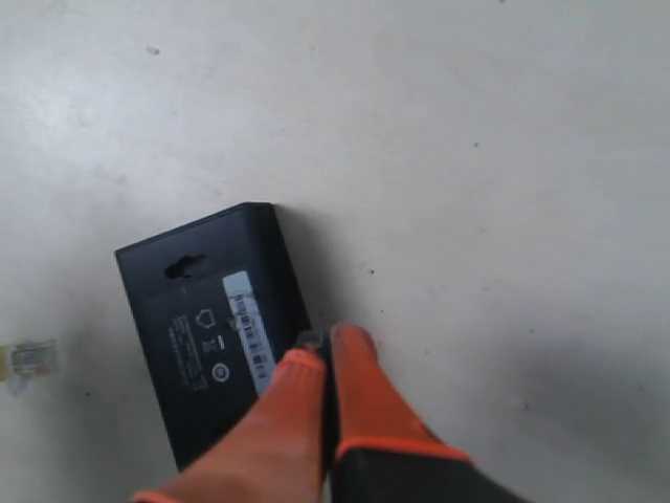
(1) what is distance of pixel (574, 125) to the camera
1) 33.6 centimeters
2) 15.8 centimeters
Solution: 2
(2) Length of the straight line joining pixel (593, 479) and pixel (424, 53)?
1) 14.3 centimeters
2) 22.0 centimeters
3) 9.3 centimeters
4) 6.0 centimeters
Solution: 1
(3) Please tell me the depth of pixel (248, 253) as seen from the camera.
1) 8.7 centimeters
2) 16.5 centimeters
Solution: 2
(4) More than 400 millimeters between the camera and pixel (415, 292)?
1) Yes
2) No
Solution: 2
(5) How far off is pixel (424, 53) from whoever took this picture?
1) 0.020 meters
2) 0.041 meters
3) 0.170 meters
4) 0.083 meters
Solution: 3
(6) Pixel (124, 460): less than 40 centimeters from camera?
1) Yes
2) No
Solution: 1
